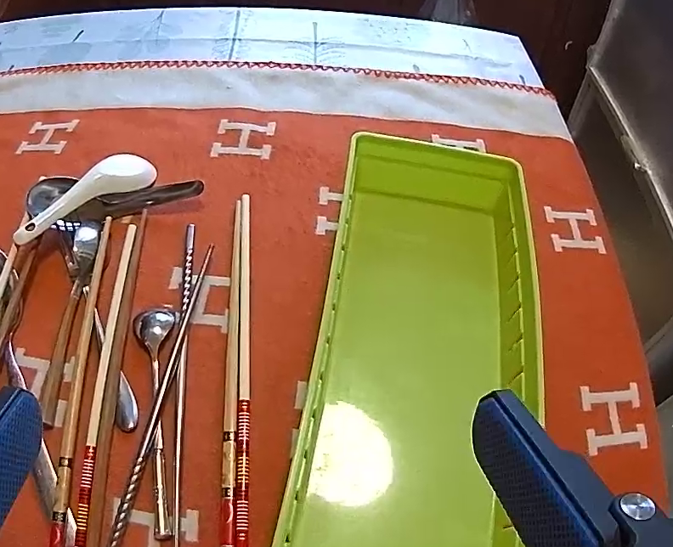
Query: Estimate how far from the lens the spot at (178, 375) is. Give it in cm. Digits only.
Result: 27.9
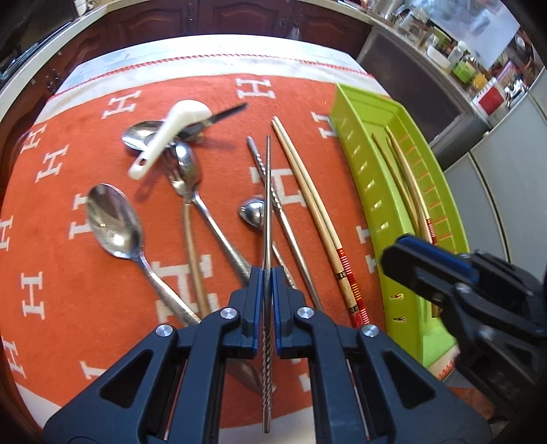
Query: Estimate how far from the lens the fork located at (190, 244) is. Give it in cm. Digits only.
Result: 14.3
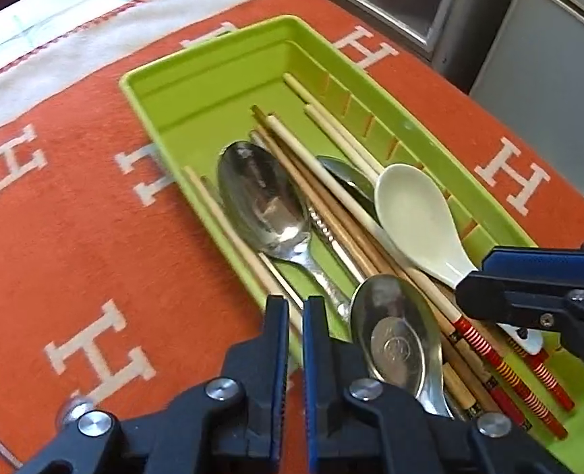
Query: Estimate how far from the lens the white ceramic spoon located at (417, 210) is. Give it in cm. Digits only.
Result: 19.9
